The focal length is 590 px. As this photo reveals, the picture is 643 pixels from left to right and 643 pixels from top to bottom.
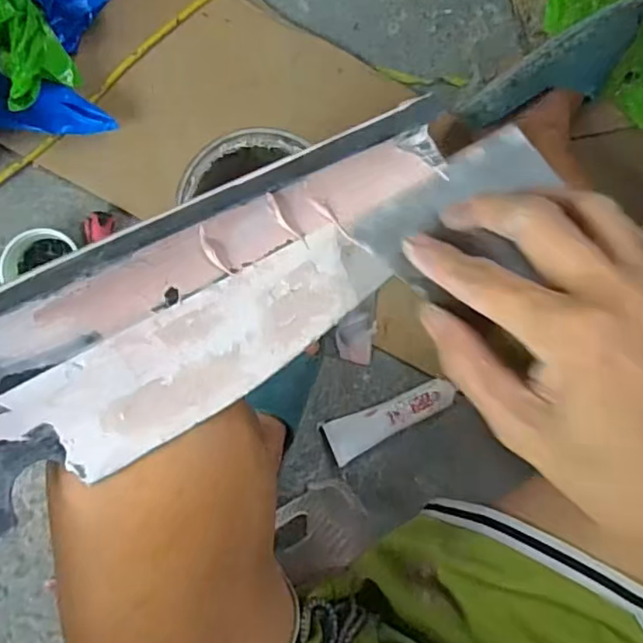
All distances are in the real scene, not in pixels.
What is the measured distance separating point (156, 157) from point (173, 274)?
0.54 m

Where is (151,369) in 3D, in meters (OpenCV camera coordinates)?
(-0.078, 0.019, 0.269)

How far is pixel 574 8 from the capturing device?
78.3 cm

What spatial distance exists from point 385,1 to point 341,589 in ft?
2.30

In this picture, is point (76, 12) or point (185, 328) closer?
point (185, 328)

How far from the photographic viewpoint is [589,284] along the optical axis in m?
0.22

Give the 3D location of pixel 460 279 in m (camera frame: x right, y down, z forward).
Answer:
(0.054, -0.020, 0.240)

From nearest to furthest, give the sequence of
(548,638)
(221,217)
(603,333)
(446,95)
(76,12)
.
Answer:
1. (603,333)
2. (221,217)
3. (548,638)
4. (76,12)
5. (446,95)

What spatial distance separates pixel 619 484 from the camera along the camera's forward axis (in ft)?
0.75

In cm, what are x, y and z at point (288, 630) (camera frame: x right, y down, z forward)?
(-2.6, 20.6, 45.0)

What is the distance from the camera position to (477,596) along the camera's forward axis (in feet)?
1.66

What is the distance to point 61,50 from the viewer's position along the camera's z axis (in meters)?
0.67

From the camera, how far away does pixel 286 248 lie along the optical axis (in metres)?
0.28

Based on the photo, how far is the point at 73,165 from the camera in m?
0.72

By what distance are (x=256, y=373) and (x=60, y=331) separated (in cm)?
8.9

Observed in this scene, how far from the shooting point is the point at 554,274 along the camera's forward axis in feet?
0.74

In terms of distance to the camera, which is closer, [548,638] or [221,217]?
[221,217]

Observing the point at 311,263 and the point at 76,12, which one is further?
the point at 76,12

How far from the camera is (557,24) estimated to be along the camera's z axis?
2.567 feet

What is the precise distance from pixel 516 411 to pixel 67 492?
198 mm

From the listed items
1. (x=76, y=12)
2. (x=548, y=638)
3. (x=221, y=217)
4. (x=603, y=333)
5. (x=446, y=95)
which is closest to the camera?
(x=603, y=333)

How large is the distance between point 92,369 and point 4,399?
0.119 feet

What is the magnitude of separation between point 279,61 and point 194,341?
58.1 centimetres
